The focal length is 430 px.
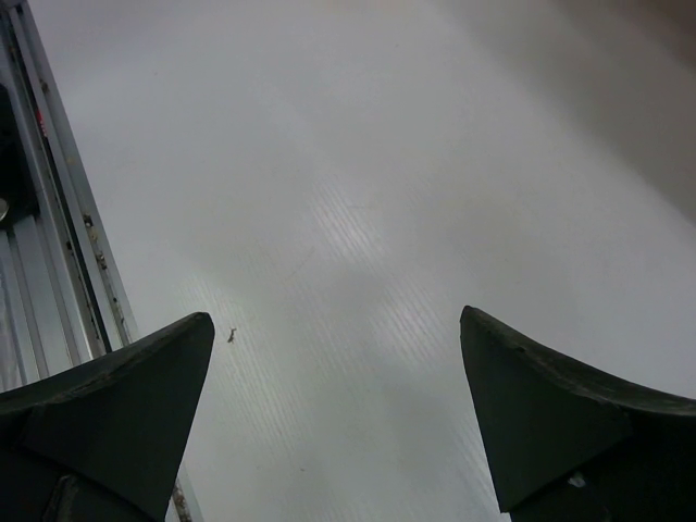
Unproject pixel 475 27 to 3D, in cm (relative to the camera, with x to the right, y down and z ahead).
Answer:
(12.4, -23.3, 42.0)

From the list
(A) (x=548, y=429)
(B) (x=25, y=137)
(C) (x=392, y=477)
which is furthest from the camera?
(B) (x=25, y=137)

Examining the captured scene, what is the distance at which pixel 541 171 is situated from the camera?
35.4 centimetres

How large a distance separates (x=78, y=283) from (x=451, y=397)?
1.105 feet

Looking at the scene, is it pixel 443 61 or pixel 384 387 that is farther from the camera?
pixel 443 61

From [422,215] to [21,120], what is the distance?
451 millimetres

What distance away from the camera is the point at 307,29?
455mm

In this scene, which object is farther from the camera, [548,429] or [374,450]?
[374,450]

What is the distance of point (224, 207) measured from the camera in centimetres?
39.0

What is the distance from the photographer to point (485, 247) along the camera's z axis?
338 mm

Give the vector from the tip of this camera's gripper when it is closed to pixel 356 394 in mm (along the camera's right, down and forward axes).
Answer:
(10, 76, 164)

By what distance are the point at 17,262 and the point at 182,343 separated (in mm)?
388

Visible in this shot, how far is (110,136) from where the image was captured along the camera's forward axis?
17.46 inches

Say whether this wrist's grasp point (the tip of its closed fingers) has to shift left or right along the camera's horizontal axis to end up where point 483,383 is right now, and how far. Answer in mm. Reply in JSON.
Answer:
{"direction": "right", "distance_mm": 44}

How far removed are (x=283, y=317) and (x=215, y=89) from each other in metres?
0.26

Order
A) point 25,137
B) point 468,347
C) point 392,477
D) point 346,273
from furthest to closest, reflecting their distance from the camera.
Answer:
point 25,137 → point 346,273 → point 392,477 → point 468,347

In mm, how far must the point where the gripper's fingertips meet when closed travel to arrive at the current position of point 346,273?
200

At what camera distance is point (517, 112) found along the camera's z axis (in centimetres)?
37.8

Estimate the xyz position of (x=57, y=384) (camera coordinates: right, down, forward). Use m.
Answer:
(-0.058, 0.024, 0.084)

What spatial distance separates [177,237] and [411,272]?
0.21 metres

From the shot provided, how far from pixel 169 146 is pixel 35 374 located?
0.24 m

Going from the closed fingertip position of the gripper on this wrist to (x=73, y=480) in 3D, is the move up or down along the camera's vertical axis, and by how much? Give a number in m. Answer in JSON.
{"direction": "down", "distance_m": 0.019}

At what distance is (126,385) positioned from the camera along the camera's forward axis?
0.302ft

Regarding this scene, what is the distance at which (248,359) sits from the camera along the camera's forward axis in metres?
0.34

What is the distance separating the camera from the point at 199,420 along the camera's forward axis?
324mm

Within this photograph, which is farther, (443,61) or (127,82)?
(127,82)

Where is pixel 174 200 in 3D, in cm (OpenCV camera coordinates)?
(-16.4, -5.9, 40.1)
